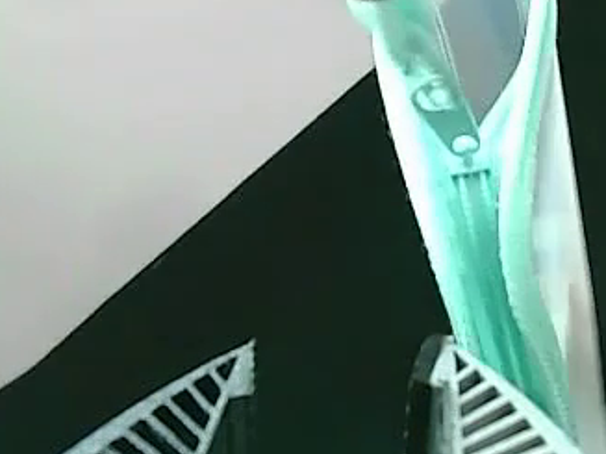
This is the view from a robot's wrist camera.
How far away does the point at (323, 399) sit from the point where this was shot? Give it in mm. 406 millimeters.
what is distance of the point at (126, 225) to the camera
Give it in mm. 427 millimeters.
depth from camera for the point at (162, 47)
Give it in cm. 39.3 centimeters.
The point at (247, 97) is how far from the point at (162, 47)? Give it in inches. 2.1 inches.
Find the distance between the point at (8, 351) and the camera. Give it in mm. 423 millimeters.
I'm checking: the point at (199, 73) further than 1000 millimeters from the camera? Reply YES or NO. NO.
